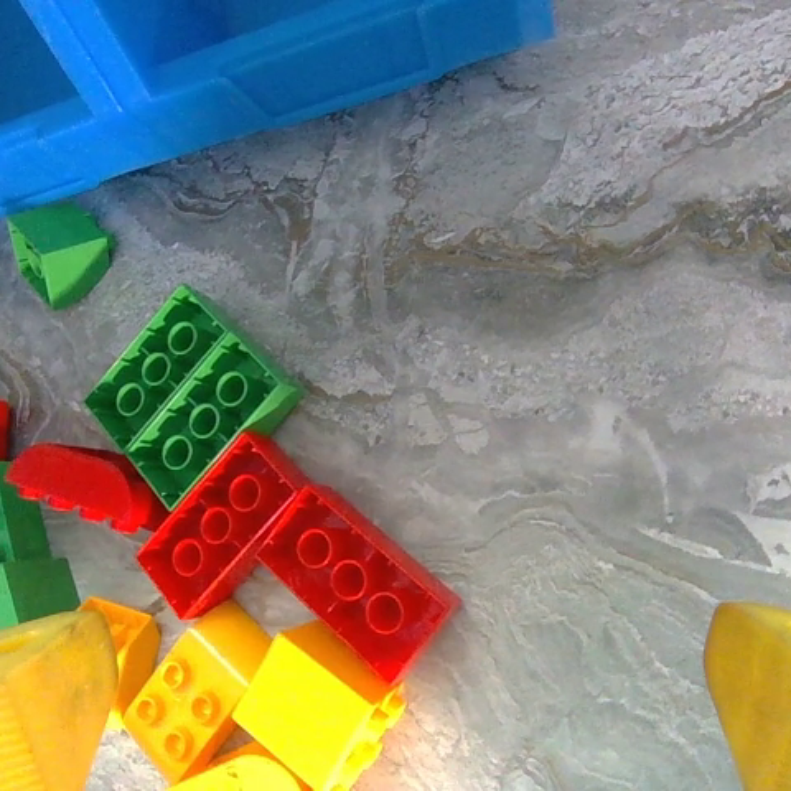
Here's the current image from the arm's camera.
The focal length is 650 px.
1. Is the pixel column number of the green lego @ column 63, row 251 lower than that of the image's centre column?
Yes
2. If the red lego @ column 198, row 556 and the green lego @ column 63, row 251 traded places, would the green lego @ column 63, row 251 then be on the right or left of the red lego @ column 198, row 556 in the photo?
Right
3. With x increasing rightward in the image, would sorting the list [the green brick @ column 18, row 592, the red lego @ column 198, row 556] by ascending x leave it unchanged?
Yes
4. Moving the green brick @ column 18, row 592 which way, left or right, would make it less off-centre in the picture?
Right
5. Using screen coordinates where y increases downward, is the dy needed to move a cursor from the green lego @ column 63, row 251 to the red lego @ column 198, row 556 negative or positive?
Positive
